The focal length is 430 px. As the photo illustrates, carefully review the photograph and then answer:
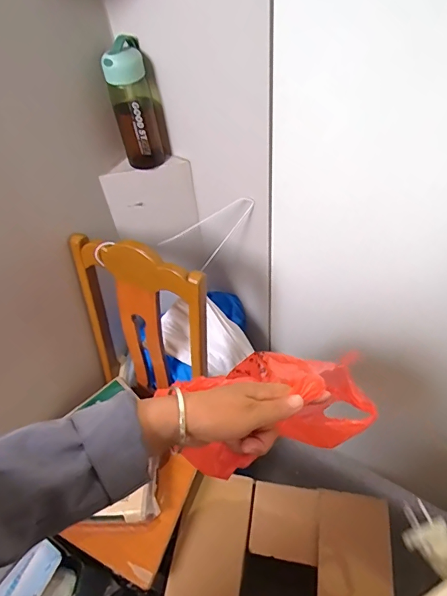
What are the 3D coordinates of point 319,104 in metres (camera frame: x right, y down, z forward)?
(0.144, -0.291, 0.642)

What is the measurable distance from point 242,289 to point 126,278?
32.7 centimetres

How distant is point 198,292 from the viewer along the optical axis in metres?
0.702

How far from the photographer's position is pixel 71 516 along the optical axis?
0.358 metres

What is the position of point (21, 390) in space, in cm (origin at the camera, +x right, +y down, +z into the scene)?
(-34.8, 15.9, 73.6)

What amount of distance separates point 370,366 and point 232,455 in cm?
72.1

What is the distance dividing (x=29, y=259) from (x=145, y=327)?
0.246 metres

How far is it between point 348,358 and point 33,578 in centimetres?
87.4

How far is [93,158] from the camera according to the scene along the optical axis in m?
0.771

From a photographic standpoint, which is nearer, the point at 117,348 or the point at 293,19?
the point at 293,19

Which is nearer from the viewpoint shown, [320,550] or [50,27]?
[50,27]

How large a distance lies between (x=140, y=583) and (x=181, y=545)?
13.6 cm

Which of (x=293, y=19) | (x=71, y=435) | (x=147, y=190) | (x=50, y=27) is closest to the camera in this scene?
(x=71, y=435)

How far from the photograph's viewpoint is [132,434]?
36.5 centimetres

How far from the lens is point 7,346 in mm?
665

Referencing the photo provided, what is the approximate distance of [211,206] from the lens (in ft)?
2.802

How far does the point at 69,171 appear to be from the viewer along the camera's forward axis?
2.393ft

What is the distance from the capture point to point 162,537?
2.929 feet

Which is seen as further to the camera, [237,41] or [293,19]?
[237,41]

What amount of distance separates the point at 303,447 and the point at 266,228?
827 millimetres

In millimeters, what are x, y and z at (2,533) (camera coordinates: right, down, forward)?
(-165, 176, 319)

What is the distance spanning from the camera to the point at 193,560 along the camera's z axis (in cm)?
92.8

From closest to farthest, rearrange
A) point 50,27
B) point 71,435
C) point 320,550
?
point 71,435 < point 50,27 < point 320,550
